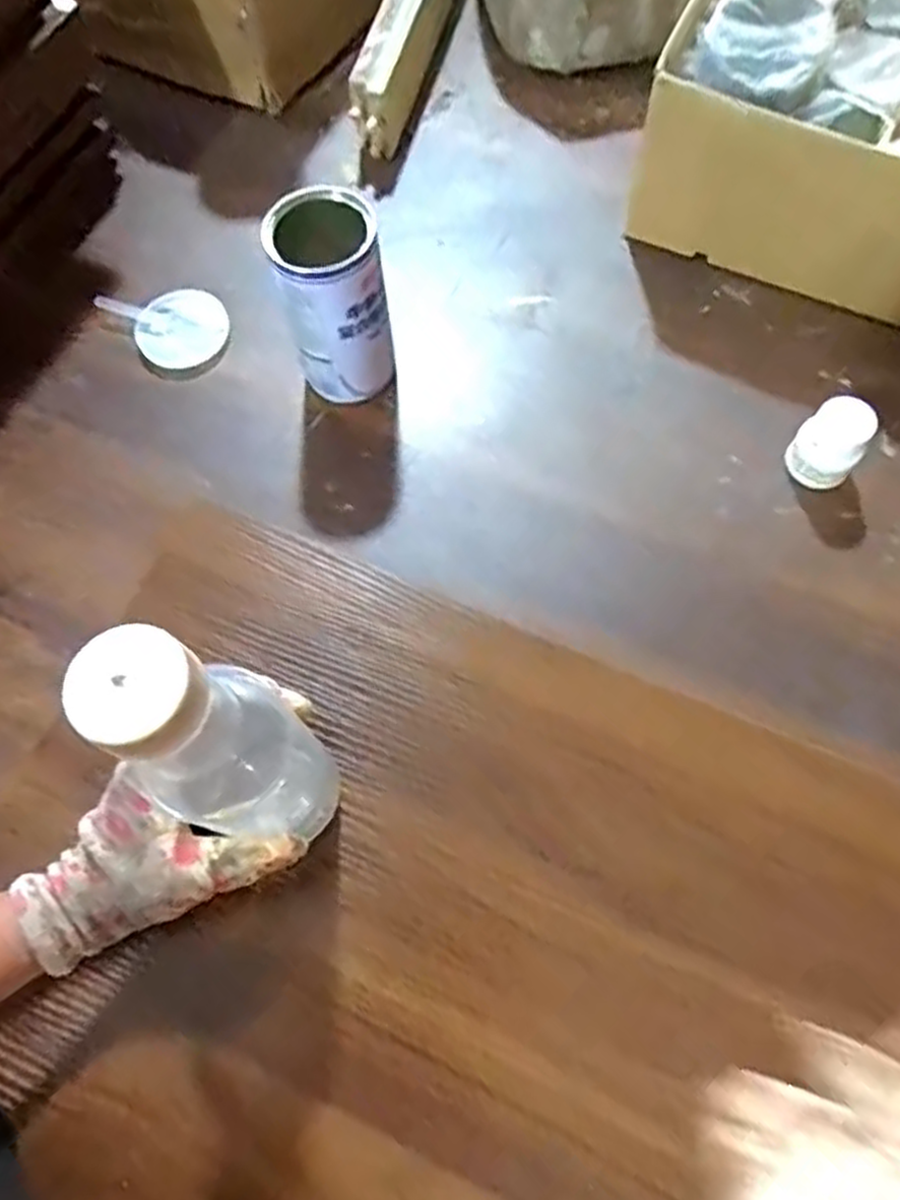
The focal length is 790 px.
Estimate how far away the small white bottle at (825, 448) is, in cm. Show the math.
Edges: (864, 401), (798, 484)
Physical size: about 6.6 cm
Apparent size = sqrt((864 - 798)^2 + (484 - 401)^2) = 106 px
Distance = focal length * physical size / apparent size = 790 * 6.6 / 106 = 49.2 cm
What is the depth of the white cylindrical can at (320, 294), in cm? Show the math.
Edges: (312, 185), (343, 404)
Physical size: about 14.1 cm
Apparent size = sqrt((343 - 312)^2 + (404 - 185)^2) = 221 px
Distance = focal length * physical size / apparent size = 790 * 14.1 / 221 = 50.4 cm
